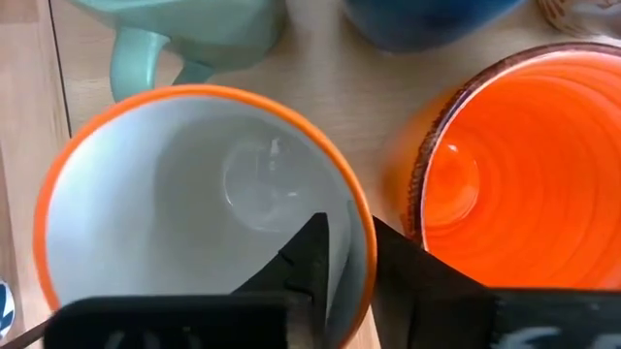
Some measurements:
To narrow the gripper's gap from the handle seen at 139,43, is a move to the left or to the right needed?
left
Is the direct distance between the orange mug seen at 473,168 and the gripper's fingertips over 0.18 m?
no
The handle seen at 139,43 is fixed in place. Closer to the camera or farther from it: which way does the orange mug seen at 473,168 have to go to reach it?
closer
